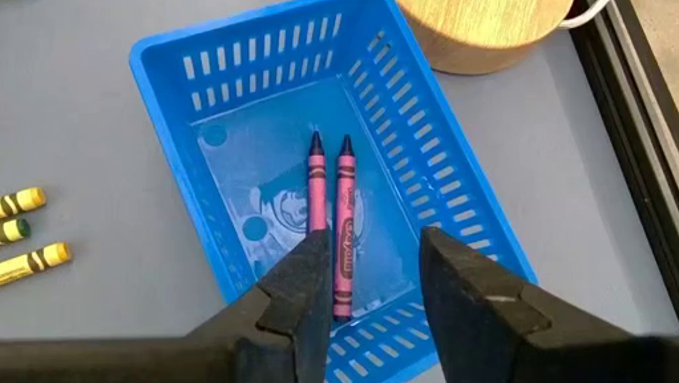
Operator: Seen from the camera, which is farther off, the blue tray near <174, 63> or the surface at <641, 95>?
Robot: The more distant is the surface at <641, 95>.
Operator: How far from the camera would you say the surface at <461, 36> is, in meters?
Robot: Somewhere near 0.224 meters.
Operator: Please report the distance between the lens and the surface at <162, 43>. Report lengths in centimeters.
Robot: About 15.9 centimeters from the camera.
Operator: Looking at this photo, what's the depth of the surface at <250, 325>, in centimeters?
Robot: That's 6.1 centimeters.
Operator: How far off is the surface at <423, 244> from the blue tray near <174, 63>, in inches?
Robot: Approximately 5.0 inches.
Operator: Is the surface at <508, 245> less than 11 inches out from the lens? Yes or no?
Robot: Yes
